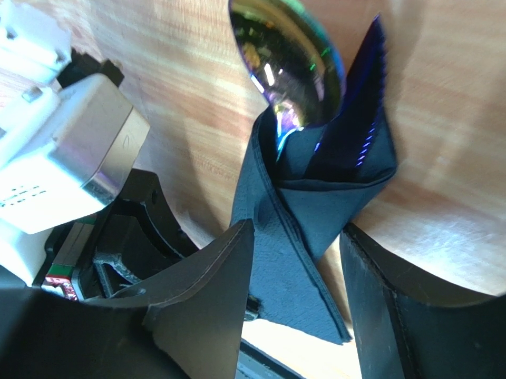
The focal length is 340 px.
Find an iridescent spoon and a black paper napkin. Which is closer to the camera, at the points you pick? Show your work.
Iridescent spoon: at (290, 53), depth ≈ 9.6 cm
Black paper napkin: at (301, 195), depth ≈ 13.7 cm
Depths: 9.6 < 13.7
Closer: iridescent spoon
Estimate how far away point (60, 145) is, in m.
0.090
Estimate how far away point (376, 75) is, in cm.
9.7
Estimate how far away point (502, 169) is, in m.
0.098
